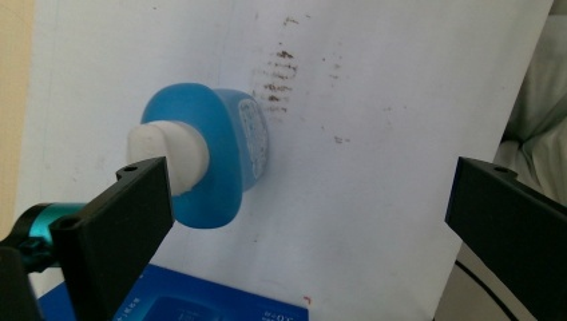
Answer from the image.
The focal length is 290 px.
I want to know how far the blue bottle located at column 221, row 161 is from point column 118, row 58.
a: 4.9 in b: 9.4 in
b
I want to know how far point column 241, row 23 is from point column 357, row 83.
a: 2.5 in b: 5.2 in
b
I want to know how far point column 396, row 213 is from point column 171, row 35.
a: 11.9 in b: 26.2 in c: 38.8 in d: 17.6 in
a
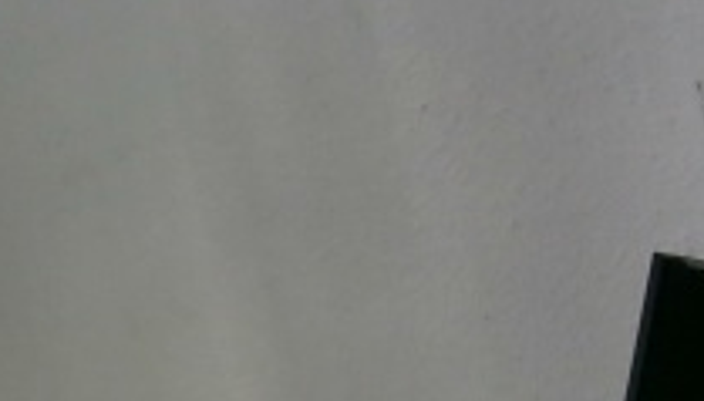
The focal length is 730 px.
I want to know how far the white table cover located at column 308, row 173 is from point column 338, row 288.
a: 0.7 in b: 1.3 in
b
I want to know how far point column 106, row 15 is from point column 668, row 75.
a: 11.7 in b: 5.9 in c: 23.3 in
b
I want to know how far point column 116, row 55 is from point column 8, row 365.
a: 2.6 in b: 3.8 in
b
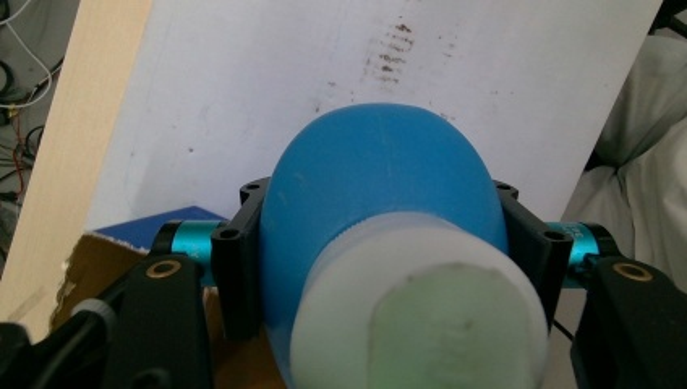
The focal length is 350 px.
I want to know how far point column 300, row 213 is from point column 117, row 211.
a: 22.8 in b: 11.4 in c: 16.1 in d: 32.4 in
c
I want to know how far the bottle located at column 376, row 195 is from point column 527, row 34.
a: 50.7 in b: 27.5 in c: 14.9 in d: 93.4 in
c
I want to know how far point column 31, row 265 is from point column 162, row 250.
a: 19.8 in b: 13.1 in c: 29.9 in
a
